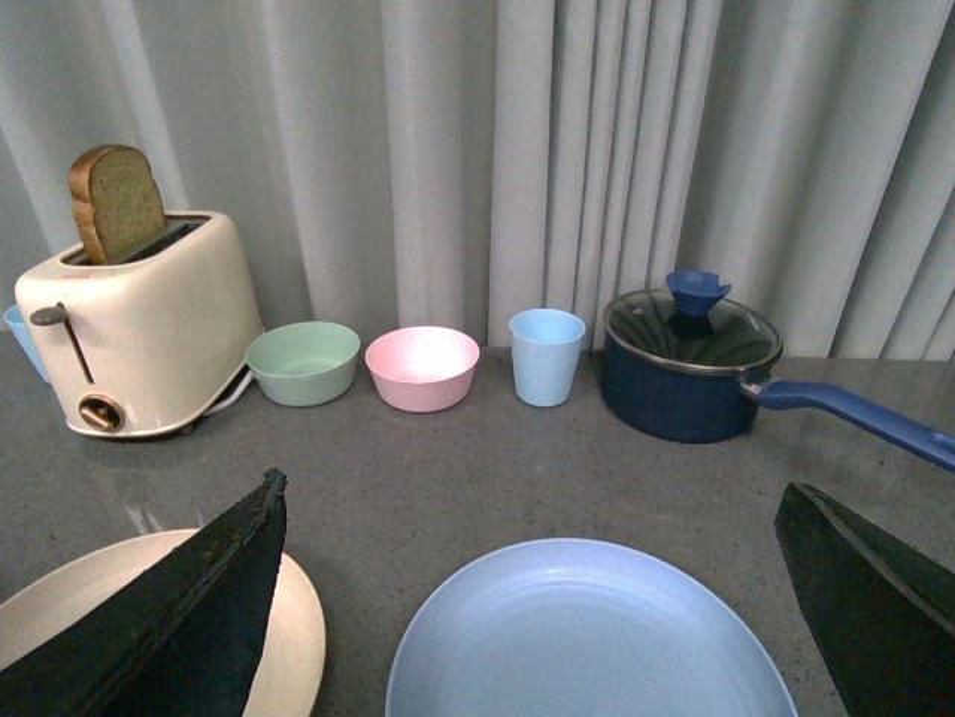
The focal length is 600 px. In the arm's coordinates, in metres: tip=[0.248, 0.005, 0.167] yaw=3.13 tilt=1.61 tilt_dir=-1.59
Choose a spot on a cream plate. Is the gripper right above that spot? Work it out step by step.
Cream plate: pixel (303, 634)
Where the gripper would land: below the image
Offset right in the image ≈ -0.119 m
Offset up in the image ≈ 0.159 m
Image right, in the arm's axes = (cos(yaw), sin(yaw)) = (cos(3.13), sin(3.13)) = (-1.000, 0.012)
Image up, in the arm's axes = (-sin(yaw), cos(yaw)) = (-0.012, -1.000)
Move = offset right × image right + offset up × image up = -0.119 × (-1.000, 0.012) + 0.159 × (-0.012, -1.000) = (0.117, -0.160) m
Target = tip + move = (0.248, 0.005) + (0.117, -0.160) = (0.365, -0.155) m
Length of the move = √(0.117² + (-0.160)²) = 0.198 m
Lined up (within 0.02 m)? 0.198 ≥ 0.02, so no
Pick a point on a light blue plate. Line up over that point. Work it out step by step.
Light blue plate: pixel (590, 634)
Where the gripper would land: below the image
Offset right in the image ≈ 0.056 m
Offset up in the image ≈ 0.176 m
Image right, in the arm's axes = (cos(yaw), sin(yaw)) = (cos(3.13), sin(3.13)) = (-1.000, 0.012)
Image up, in the arm's axes = (-sin(yaw), cos(yaw)) = (-0.012, -1.000)
Move = offset right × image right + offset up × image up = 0.056 × (-1.000, 0.012) + 0.176 × (-0.012, -1.000) = (-0.058, -0.175) m
Target = tip + move = (0.248, 0.005) + (-0.058, -0.175) = (0.190, -0.170) m
Length of the move = √((-0.058)² + (-0.175)²) = 0.184 m
Already lined up (within 0.02 m)? 0.184 ≥ 0.02, so no
